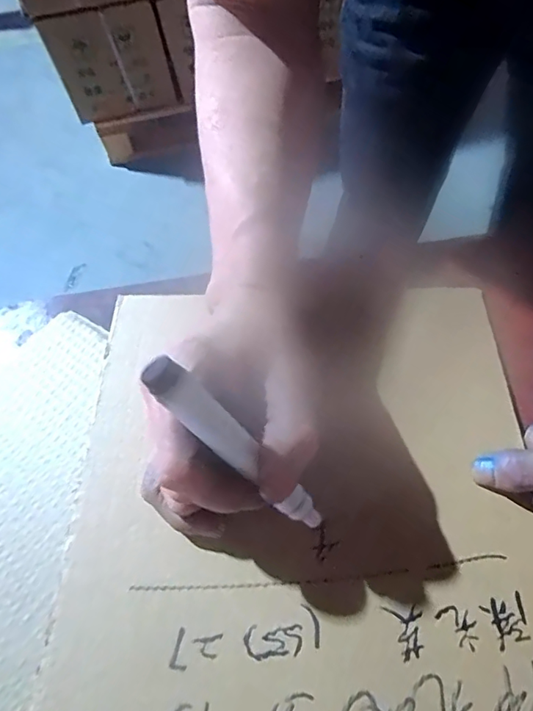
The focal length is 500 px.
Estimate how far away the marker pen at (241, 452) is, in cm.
21.8
